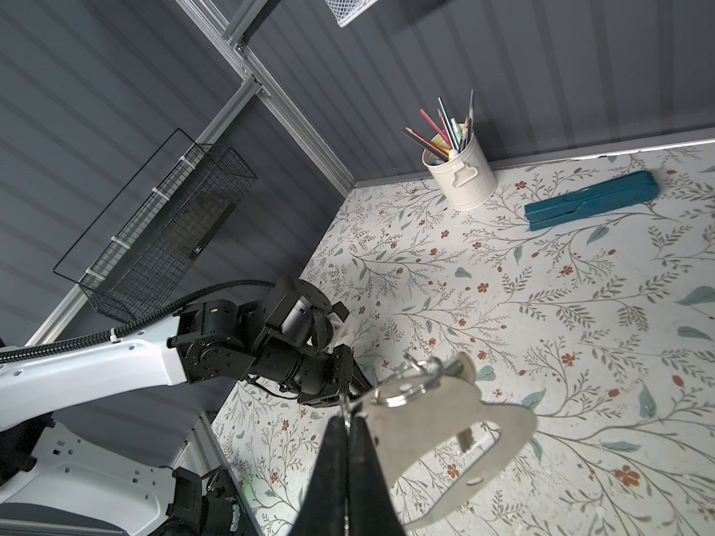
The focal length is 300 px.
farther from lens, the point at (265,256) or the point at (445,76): The point at (265,256)
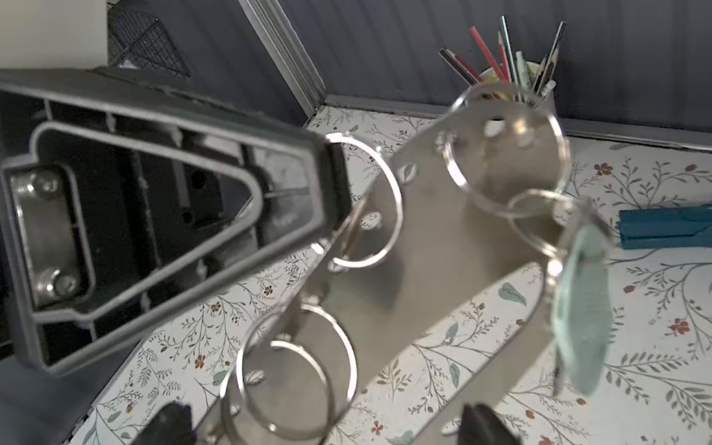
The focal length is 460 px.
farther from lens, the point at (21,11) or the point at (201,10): The point at (201,10)
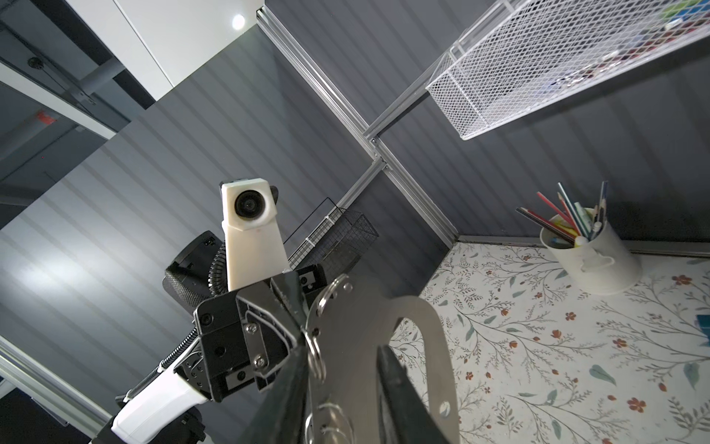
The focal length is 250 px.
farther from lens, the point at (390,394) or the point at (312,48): The point at (312,48)
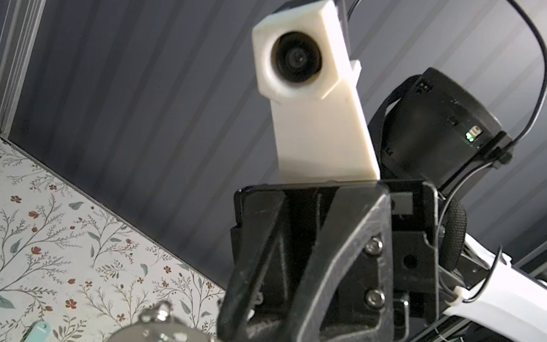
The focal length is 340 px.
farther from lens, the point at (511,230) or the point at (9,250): The point at (511,230)
